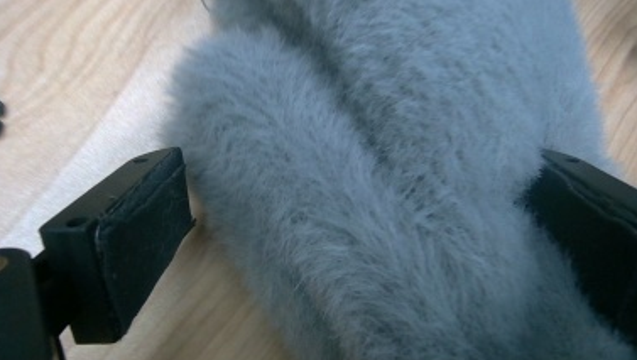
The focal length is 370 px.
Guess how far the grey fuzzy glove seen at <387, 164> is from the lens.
~8.5 centimetres.
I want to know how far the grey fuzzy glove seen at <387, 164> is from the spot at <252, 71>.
~4.0 centimetres.
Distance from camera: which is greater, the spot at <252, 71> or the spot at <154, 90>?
The spot at <154, 90>.
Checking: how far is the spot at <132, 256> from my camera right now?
~6.8 centimetres.
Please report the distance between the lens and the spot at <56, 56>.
~11.2 centimetres.
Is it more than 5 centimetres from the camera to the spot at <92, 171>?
Yes.
